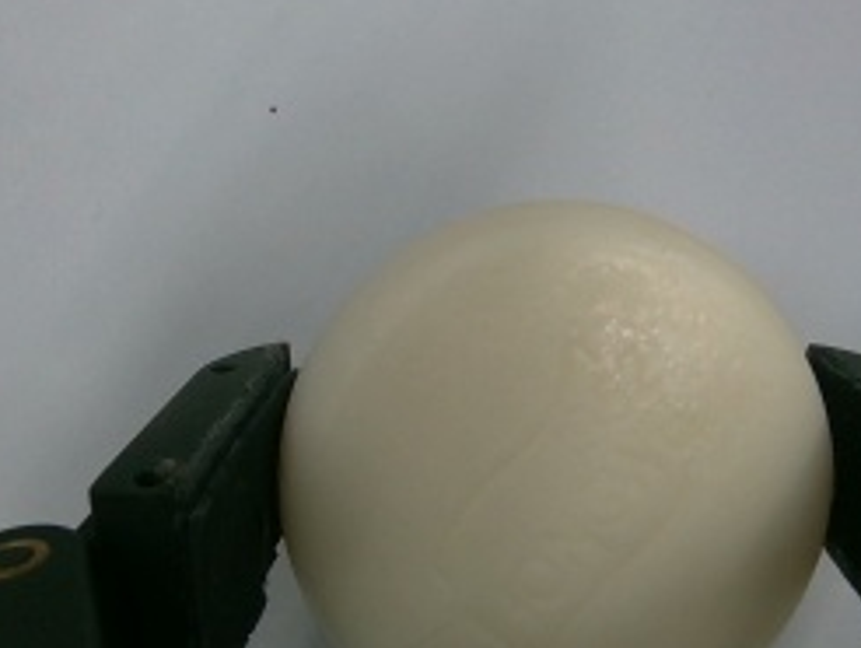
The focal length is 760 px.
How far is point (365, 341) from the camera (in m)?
0.08
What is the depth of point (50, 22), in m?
0.15
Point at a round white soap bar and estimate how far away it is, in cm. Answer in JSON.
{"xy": [558, 439], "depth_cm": 7.6}
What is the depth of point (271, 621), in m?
0.12
